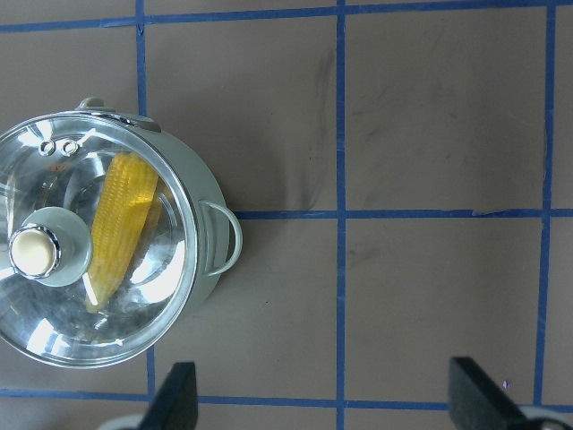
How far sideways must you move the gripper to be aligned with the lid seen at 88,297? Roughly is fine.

Left by 22 centimetres.

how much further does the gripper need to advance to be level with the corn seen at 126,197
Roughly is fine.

27 centimetres.

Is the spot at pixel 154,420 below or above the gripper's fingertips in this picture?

Below.

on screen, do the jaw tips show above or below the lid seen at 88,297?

Below.

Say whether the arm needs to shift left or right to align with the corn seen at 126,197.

Left.

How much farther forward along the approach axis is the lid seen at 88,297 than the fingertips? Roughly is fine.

27 centimetres.

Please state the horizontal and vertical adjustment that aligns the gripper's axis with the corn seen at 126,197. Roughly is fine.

Left by 18 centimetres and up by 5 centimetres.

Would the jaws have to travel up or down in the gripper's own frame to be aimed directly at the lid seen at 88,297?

Down.

